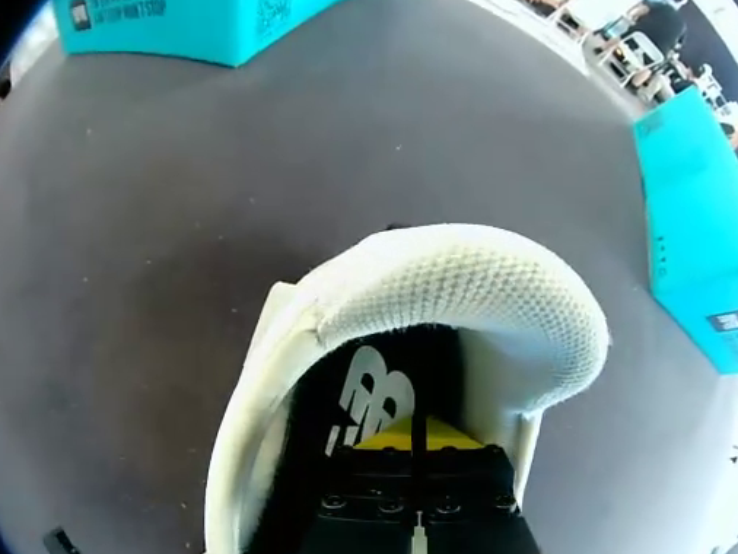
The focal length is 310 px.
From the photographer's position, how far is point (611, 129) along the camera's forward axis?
269 millimetres

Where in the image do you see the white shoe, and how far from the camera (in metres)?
(436,289), 0.053 metres

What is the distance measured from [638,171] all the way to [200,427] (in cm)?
48.7

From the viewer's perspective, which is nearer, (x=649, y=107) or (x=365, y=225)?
(x=365, y=225)

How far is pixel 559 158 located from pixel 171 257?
294 millimetres

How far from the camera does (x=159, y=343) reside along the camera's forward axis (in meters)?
0.13

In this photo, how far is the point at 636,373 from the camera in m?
0.18

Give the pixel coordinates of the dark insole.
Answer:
[356, 391]

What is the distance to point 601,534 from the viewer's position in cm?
13.7

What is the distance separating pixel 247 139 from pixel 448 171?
0.13 metres

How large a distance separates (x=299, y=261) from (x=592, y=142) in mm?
317

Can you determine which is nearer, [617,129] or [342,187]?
[342,187]

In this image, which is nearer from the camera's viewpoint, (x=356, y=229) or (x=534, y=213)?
(x=356, y=229)

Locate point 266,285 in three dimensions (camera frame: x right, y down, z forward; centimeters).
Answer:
(-5.1, 0.3, 14.6)

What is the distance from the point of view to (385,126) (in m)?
0.18

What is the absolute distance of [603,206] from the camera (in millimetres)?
218

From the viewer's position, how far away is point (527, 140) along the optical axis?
21.3 centimetres

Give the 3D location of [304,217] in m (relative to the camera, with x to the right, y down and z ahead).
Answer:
(-0.035, -0.031, 0.158)

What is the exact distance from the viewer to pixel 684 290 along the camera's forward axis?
6.80 inches
